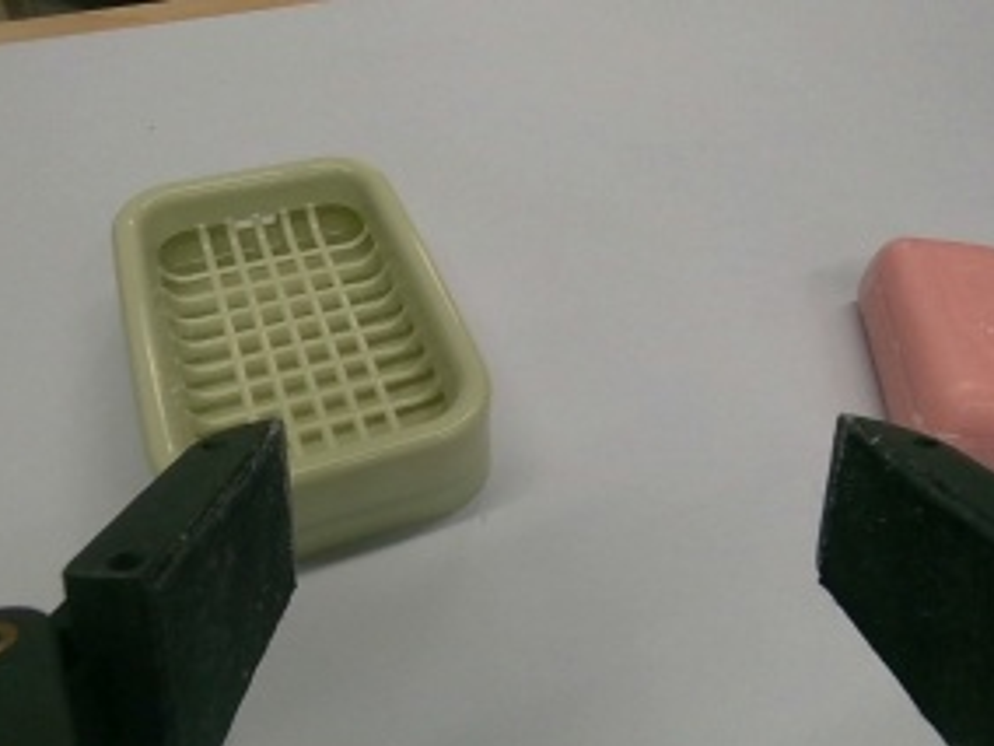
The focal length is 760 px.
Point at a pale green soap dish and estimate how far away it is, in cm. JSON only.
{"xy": [292, 316], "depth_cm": 22.1}
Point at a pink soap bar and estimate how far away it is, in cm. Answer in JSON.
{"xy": [992, 383], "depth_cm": 20.8}
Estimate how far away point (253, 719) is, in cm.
16.8
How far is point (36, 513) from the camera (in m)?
0.196
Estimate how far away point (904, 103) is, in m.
0.352
